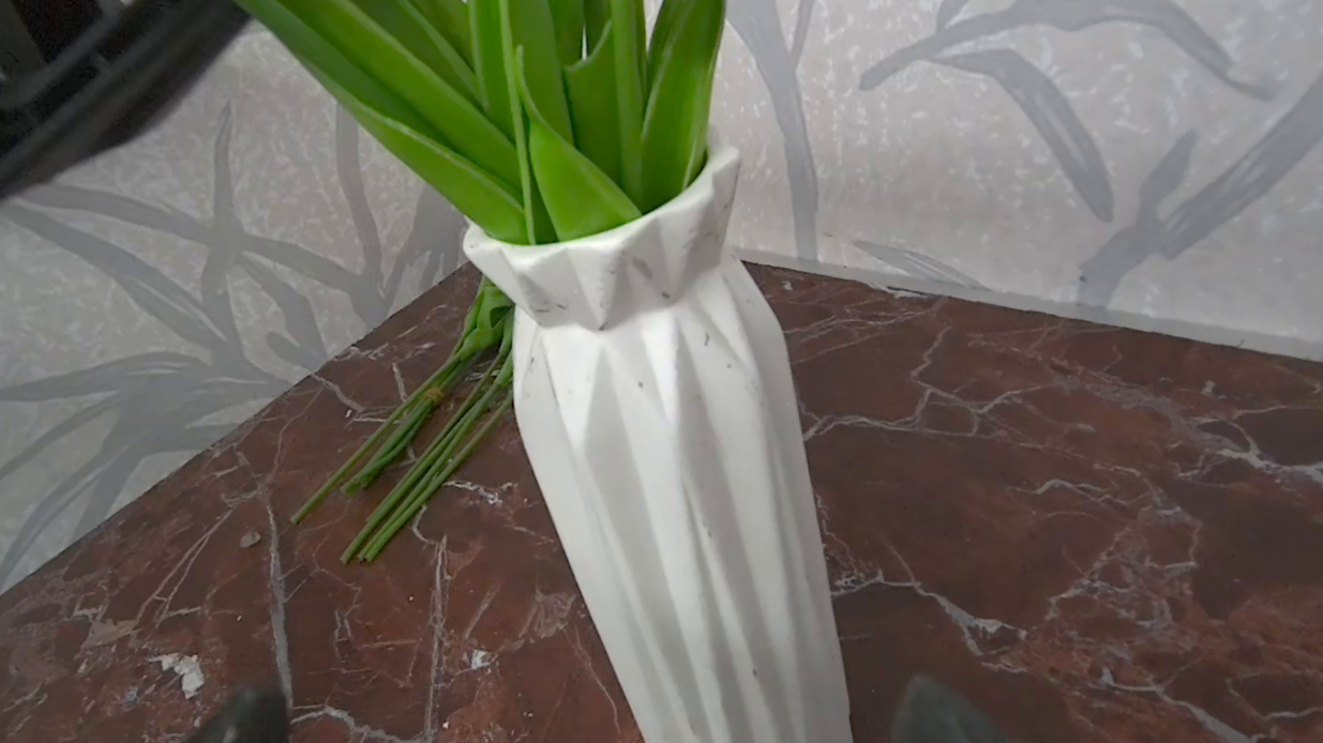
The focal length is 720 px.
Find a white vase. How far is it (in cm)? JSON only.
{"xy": [657, 392], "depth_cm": 17.3}
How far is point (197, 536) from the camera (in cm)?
52.3
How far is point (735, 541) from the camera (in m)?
0.194
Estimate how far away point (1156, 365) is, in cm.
39.4
